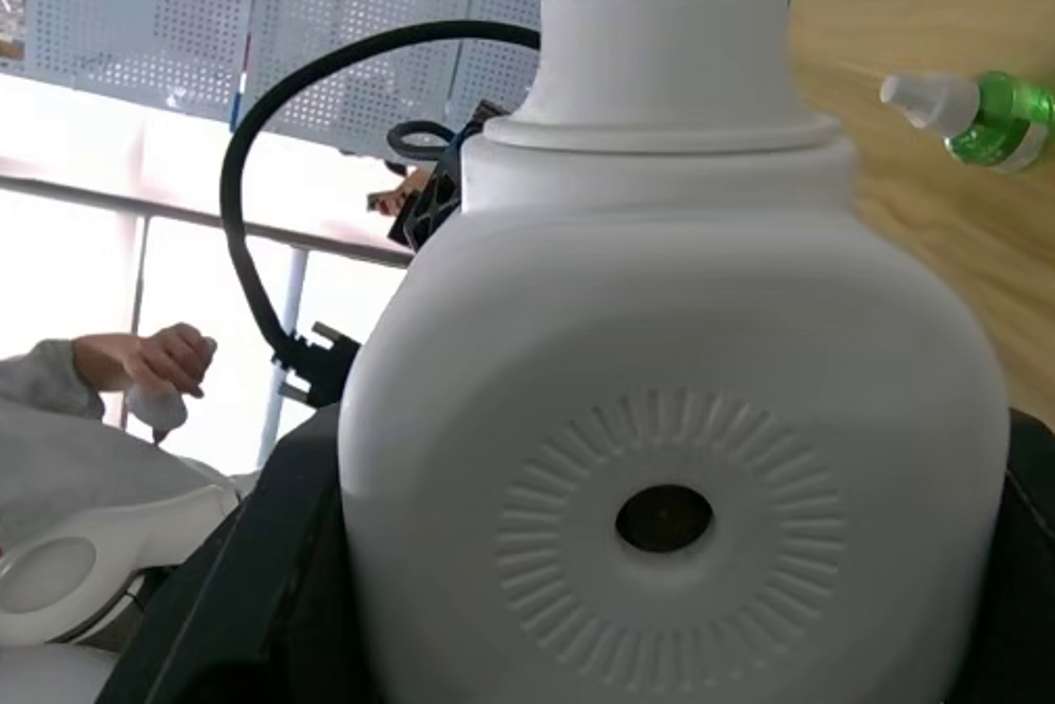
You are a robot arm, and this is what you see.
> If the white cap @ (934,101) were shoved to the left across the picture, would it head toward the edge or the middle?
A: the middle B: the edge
A: the middle
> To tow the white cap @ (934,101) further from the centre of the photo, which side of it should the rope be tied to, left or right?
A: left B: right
B: right
